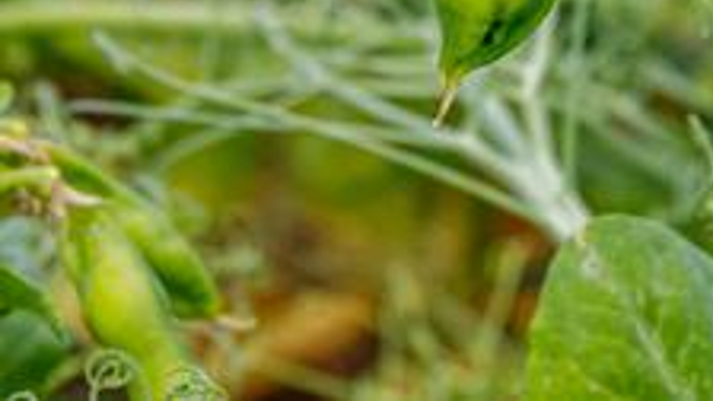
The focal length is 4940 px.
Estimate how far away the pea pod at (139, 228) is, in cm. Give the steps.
Edges: (60, 146), (208, 318)
Actual size: about 3.0 cm
Apparent size = sqrt((208 - 60)^2 + (318 - 146)^2) = 227 px
Distance = focal length * actual size / apparent size = 4940 * 3.0 / 227 = 65.3 cm
